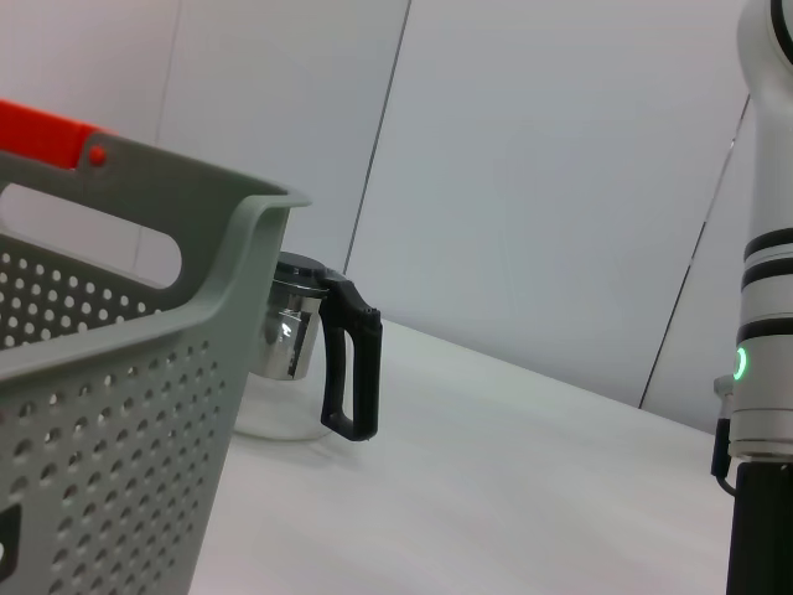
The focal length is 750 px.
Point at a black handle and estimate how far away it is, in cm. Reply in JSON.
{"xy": [345, 310], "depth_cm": 49.7}
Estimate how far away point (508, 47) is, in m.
0.832
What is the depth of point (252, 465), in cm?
48.3
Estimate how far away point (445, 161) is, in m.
0.876
